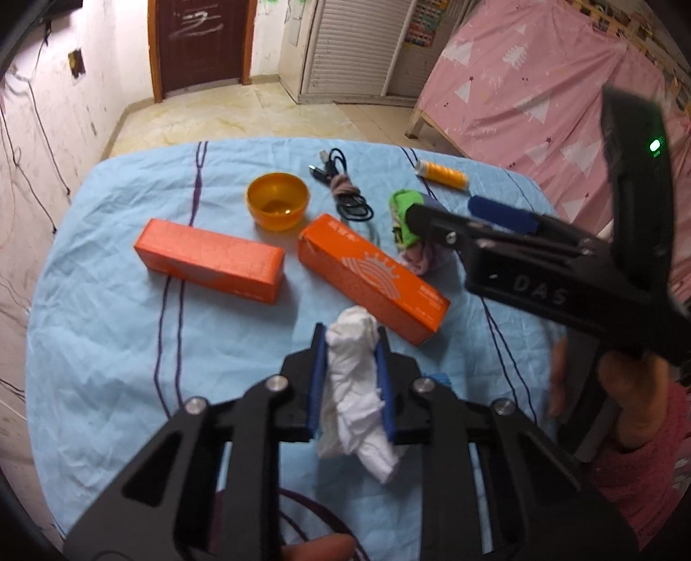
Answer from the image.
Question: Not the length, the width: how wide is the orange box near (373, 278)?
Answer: My estimate is 3.3 cm.

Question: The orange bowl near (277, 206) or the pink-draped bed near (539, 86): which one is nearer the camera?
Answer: The orange bowl is closer.

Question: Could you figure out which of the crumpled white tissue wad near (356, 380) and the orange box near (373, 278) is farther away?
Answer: It's the orange box.

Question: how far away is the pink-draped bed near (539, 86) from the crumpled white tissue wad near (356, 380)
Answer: Best guess: 162.3 cm.

